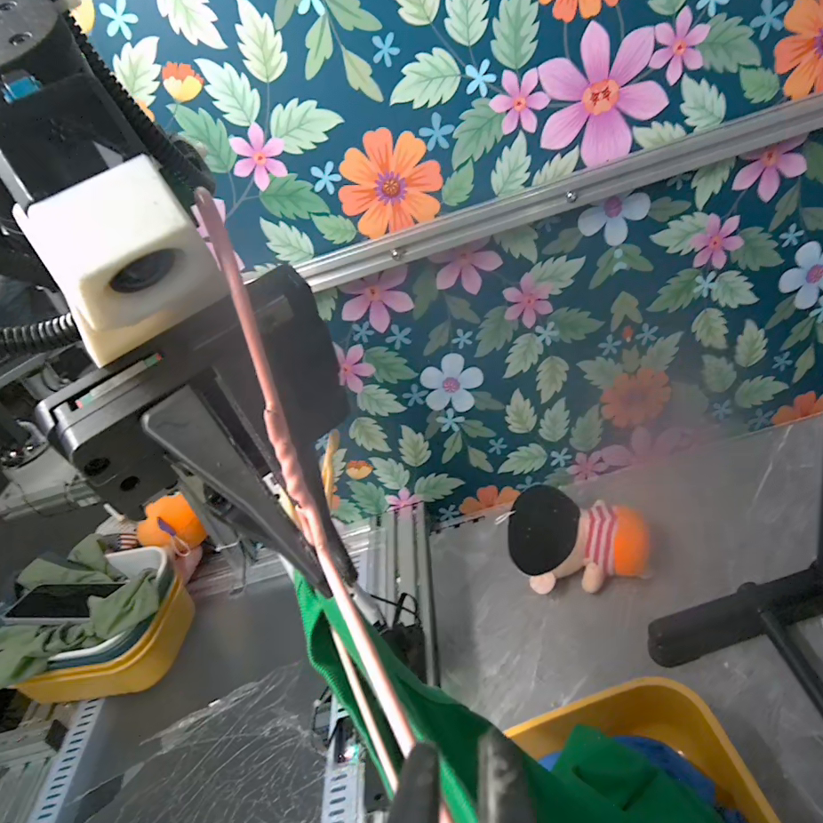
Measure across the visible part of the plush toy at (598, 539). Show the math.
Actual size ≈ 16.8 cm
Opposite edges: (508, 539), (650, 539)
Size in the image = 650 − 508 = 142 px
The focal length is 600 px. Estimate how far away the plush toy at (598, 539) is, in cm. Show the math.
Distance from the camera = focal length × actual size ÷ size in the image = 600 × 16.8 ÷ 142 = 71.0 cm
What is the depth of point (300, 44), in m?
0.617
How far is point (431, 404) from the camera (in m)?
0.869
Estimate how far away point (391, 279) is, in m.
0.761
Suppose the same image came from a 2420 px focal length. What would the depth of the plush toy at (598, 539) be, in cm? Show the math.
Distance from the camera = focal length × actual size ÷ size in the image = 2420 × 16.8 ÷ 142 = 286.3 cm
